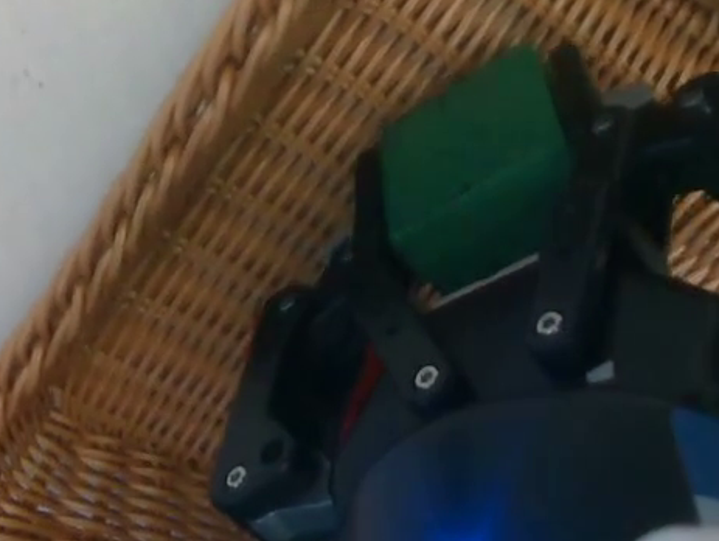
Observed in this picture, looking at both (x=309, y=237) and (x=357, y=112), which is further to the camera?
(x=309, y=237)

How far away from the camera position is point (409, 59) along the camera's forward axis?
0.276 meters

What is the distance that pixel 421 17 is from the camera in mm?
269

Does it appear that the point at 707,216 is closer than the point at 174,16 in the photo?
No

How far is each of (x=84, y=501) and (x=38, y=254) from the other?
0.291 feet

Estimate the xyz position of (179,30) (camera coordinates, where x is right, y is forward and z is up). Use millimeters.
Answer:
(-53, 277, 70)

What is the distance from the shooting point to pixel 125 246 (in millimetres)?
242

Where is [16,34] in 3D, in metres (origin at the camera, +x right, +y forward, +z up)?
(-0.099, 0.273, 0.068)

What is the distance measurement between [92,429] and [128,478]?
2.2 centimetres

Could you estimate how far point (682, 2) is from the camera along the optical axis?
27.6cm

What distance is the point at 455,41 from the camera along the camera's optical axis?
0.272 meters

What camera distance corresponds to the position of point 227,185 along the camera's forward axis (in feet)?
0.963

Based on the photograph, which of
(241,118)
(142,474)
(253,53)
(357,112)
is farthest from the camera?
(142,474)

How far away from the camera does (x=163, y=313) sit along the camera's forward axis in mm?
318

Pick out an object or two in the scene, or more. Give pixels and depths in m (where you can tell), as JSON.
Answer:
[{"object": "basket floor", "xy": [163, 294], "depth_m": 0.314}, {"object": "green block", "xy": [472, 167]}]

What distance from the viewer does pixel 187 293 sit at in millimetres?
315

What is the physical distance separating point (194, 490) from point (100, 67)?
0.538ft

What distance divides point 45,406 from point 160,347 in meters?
0.048
